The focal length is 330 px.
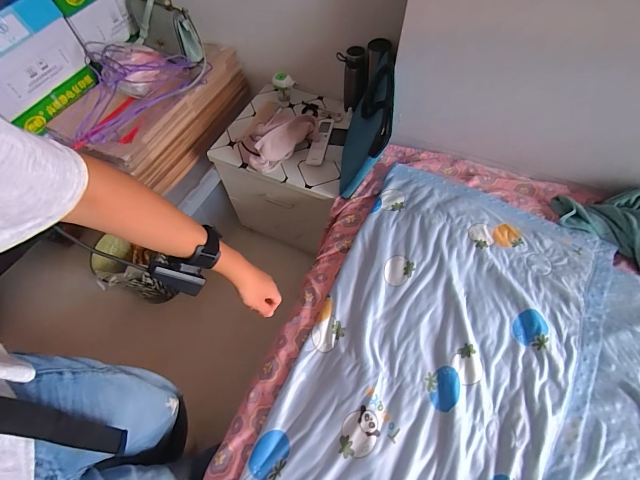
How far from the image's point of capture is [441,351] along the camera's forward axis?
0.66 metres

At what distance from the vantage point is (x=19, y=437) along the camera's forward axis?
34.1 centimetres

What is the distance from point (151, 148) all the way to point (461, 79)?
891 millimetres

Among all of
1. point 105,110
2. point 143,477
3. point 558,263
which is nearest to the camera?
point 143,477

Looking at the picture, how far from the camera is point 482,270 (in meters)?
0.74

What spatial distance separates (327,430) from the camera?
1.982ft

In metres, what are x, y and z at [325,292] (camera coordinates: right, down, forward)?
(0.012, 0.122, 0.768)

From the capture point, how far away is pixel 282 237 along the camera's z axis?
127.1cm

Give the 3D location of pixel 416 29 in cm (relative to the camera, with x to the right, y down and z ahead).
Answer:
(22.0, -47.7, 75.4)

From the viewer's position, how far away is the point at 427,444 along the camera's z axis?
23.06 inches

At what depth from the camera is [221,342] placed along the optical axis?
58.03 inches

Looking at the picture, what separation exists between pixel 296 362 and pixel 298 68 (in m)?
1.31

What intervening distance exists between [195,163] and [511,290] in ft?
3.27

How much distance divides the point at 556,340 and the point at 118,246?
4.298ft

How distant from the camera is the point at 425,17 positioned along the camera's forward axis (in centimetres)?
72.9

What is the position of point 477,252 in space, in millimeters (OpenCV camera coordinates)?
(358, 28, 751)

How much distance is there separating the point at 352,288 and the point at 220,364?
979 millimetres

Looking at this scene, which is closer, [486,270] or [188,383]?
[486,270]

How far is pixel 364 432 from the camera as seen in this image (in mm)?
594

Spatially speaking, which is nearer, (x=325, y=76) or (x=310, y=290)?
(x=310, y=290)

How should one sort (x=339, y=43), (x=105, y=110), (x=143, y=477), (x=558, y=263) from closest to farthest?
(x=143, y=477) → (x=558, y=263) → (x=105, y=110) → (x=339, y=43)

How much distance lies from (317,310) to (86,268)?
3.730ft

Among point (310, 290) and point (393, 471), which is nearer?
point (393, 471)
